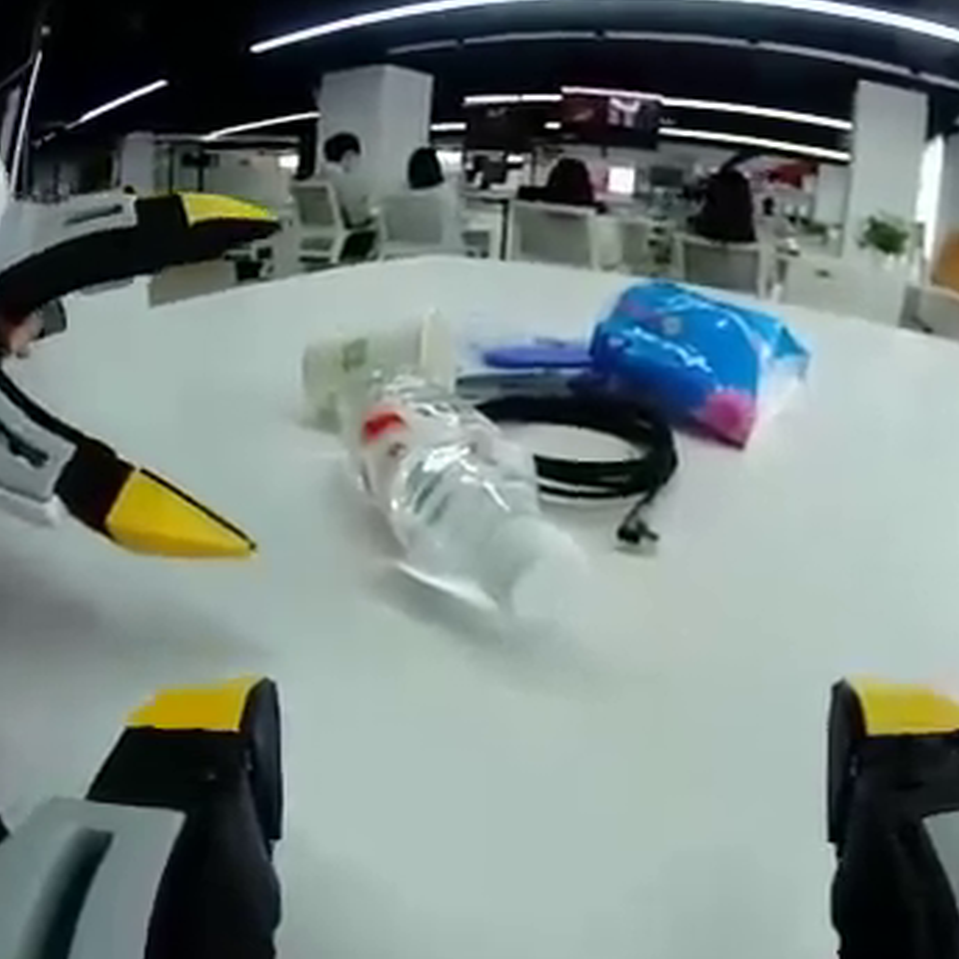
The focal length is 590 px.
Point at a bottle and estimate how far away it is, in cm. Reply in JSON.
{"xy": [454, 487], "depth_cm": 21.2}
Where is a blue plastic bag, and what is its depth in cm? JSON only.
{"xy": [707, 359], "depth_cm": 39.0}
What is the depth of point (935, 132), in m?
4.727
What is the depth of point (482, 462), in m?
0.220
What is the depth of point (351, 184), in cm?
383.5
